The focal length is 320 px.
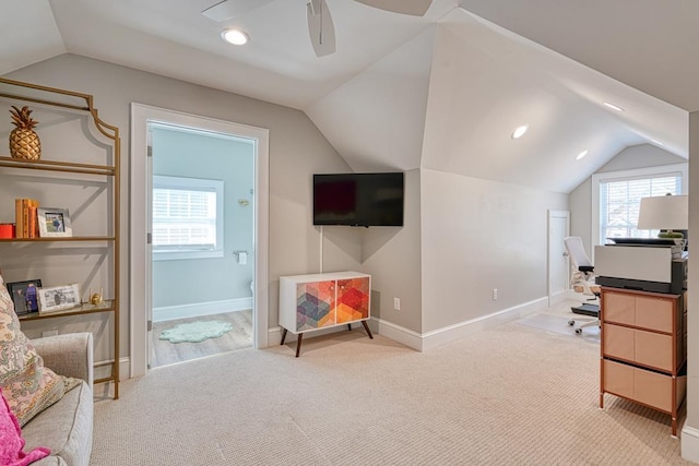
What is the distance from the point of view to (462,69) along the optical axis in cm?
246

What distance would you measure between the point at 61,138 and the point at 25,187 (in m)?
0.43

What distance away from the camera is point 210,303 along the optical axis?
15.4ft

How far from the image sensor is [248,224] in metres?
5.06

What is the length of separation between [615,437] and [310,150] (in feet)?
11.4

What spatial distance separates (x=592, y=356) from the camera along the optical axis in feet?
10.4

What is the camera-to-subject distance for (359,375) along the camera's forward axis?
2.73 m

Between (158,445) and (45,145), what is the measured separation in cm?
224

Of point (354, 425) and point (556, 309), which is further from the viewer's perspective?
point (556, 309)

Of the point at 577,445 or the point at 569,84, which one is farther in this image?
the point at 569,84

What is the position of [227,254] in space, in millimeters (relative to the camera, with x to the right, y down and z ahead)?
(-1842, 330, 4867)

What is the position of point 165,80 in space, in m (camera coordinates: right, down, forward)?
(-1.61, -1.33, 2.81)

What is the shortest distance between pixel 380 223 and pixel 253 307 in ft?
5.28

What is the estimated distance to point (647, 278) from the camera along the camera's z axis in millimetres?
2084

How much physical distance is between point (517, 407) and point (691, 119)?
2.03 metres

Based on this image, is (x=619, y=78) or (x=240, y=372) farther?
(x=240, y=372)

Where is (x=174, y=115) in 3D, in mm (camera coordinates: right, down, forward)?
(-1546, -1040, 2838)

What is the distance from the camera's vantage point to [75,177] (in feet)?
8.04

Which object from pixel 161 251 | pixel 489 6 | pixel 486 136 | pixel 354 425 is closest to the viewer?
pixel 489 6

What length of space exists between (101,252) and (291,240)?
1.66m

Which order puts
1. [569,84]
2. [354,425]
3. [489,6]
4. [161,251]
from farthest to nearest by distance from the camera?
[161,251]
[569,84]
[354,425]
[489,6]

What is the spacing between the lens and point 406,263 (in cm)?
346

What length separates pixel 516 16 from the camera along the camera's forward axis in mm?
1600
